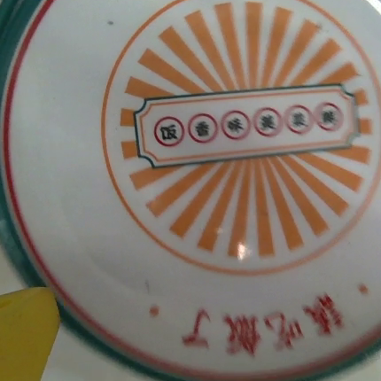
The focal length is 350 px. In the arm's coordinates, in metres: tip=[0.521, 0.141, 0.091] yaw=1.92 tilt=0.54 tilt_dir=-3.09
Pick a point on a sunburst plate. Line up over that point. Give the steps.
Sunburst plate: pixel (243, 142)
Where the gripper would land: (212, 276)
Gap right in the image ≈ 0.012 m
Gap up in the image ≈ 0.052 m
Image right, in the arm's axes = (cos(yaw), sin(yaw)) = (cos(1.92), sin(1.92)) = (-0.342, 0.940)
Image up, in the arm's axes = (-sin(yaw), cos(yaw)) = (-0.940, -0.342)
Move = gap right × image right + gap up × image up = 0.012 × (-0.342, 0.940) + 0.052 × (-0.940, -0.342) = (-0.053, -0.007) m
New position = tip + move = (0.521, 0.141) + (-0.053, -0.007) = (0.468, 0.134) m
Distance to move = √((-0.053)² + (-0.007)²) = 0.053 m
Lined up already (within 0.02 m)? 0.053 ≥ 0.02, so no
